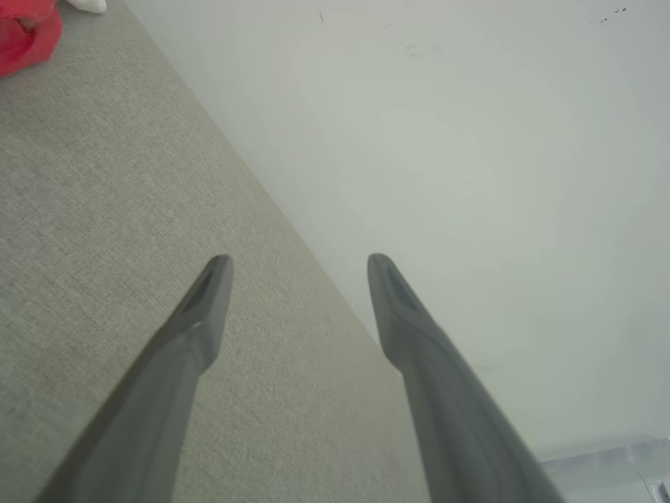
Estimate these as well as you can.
**Question:** Could you check if the surface at x=430, y=286 is closer to the camera than 200 cm?
A) Yes
B) No
**Answer:** A

**Question:** Distance to the surface at x=583, y=277 exceeds distance to the surface at x=319, y=59 by how much?
A) 93.3 cm
B) 21.3 cm
C) 44.6 cm
**Answer:** B

**Question:** How far does the camera sit from the surface at x=251, y=103?
A) 10.7 cm
B) 18.3 cm
C) 54.0 cm
D) 31.5 cm
**Answer:** C

**Question:** what depth is the surface at x=641, y=173 at
A) 87.8 cm
B) 59.6 cm
**Answer:** B

**Question:** I'd like the distance from the camera to the surface at x=638, y=135.
A) 186.5 cm
B) 56.1 cm
C) 340.2 cm
D) 102.2 cm
**Answer:** B

**Question:** For this image, determine the depth of the surface at x=490, y=221.
A) 187.4 cm
B) 65.4 cm
C) 110.7 cm
**Answer:** B

